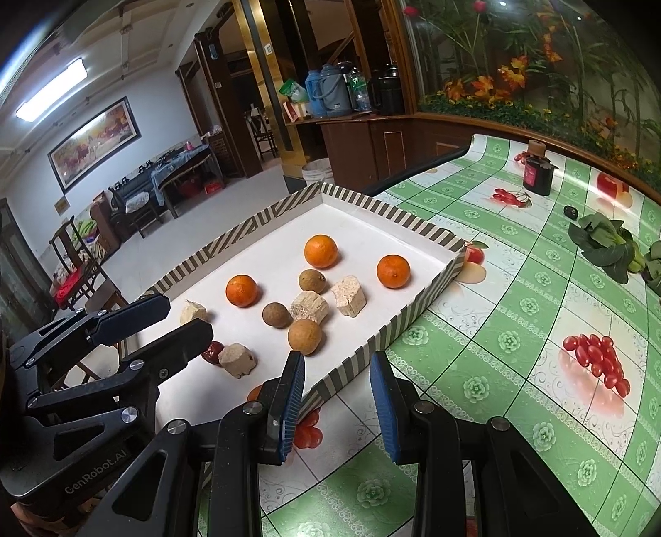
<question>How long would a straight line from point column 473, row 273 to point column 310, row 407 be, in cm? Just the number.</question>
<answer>19.6</answer>
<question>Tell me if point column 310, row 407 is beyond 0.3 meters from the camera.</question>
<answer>no</answer>
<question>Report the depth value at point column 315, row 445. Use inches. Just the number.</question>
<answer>5.6</answer>
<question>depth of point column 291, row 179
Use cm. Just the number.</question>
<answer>232.1</answer>
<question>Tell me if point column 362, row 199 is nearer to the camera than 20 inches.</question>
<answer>yes</answer>
